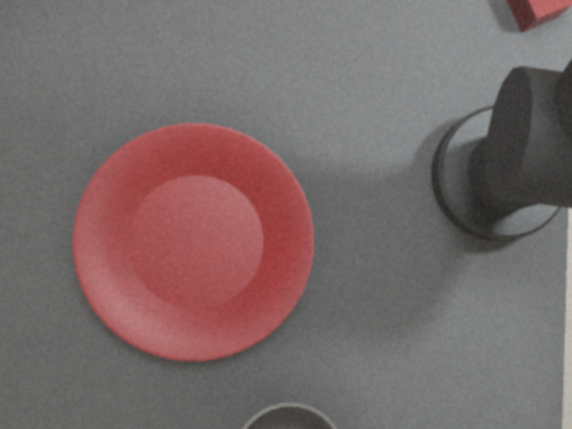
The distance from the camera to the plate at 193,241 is 680 millimeters.
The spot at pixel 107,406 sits 668 millimeters from the camera.
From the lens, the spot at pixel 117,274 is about 669 millimeters away.
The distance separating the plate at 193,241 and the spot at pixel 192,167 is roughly 67 millimeters.
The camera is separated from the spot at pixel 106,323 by 656 millimeters.
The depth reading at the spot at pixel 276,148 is 694 millimeters.
